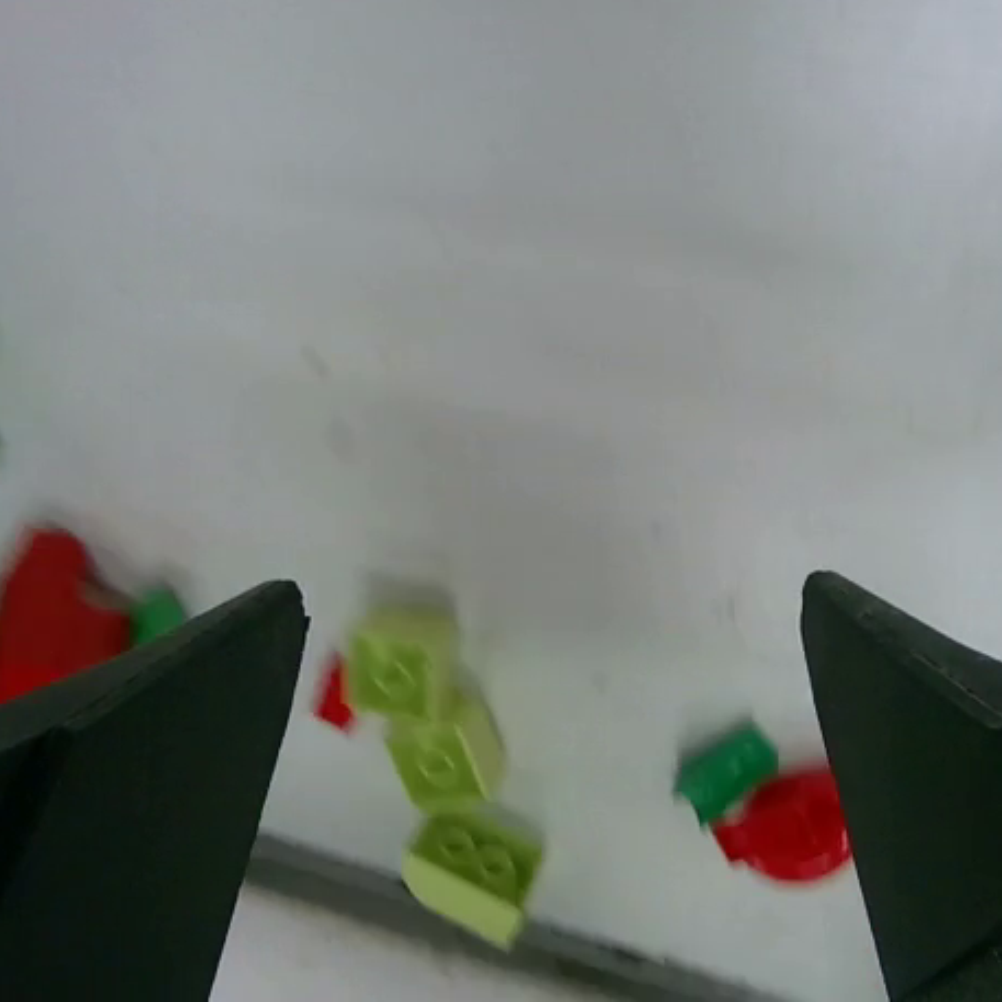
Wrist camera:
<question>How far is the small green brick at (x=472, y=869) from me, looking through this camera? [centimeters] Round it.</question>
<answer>31</answer>
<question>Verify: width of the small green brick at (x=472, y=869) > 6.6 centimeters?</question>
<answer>No.</answer>
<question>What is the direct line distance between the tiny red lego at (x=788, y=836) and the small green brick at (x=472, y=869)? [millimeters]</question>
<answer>113</answer>
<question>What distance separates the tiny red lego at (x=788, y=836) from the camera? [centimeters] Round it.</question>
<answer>28</answer>
